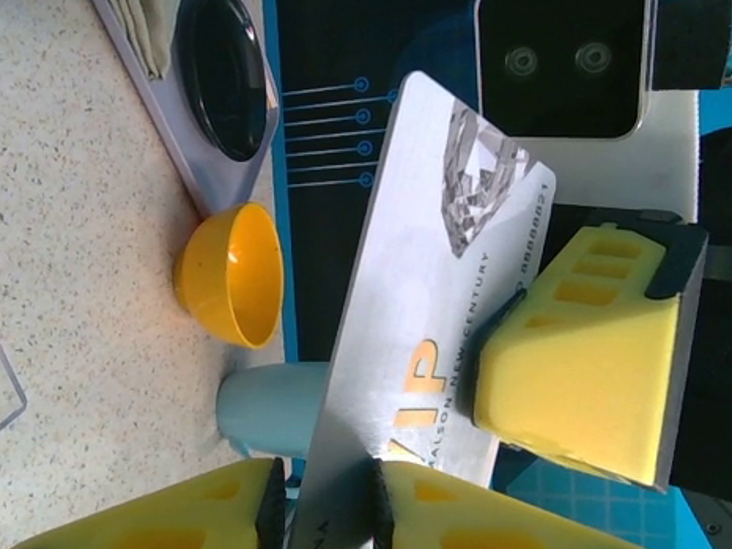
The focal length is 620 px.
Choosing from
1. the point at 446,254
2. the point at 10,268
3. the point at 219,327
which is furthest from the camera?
the point at 219,327

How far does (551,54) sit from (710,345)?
84 mm

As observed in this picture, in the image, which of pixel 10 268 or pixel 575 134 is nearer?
pixel 575 134

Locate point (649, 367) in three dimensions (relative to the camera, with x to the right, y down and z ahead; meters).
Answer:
(0.048, 0.016, 0.108)

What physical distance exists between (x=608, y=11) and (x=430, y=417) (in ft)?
0.378

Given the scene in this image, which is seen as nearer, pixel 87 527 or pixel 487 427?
pixel 87 527

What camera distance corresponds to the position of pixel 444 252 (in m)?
0.092

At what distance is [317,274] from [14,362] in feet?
1.536

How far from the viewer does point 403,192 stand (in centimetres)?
8.2

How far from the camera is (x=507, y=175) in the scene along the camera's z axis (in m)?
0.103

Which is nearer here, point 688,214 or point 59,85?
point 688,214

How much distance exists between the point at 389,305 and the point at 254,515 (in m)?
0.032

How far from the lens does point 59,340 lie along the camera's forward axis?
32.9 centimetres

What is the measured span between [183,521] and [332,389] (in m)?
0.024

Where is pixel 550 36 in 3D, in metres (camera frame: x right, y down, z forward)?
(0.047, -0.062, 0.161)

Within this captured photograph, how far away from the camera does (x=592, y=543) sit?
6.7cm

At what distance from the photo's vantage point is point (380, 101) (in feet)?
2.345

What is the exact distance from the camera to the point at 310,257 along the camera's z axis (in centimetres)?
74.8

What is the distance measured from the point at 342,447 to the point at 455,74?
2.197 feet

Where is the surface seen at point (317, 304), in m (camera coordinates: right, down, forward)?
(-0.061, 0.037, 0.752)

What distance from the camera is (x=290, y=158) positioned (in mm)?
742

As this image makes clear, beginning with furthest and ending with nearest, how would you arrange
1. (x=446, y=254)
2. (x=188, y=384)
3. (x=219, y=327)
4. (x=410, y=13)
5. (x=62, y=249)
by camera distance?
1. (x=410, y=13)
2. (x=188, y=384)
3. (x=219, y=327)
4. (x=62, y=249)
5. (x=446, y=254)

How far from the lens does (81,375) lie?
348 mm
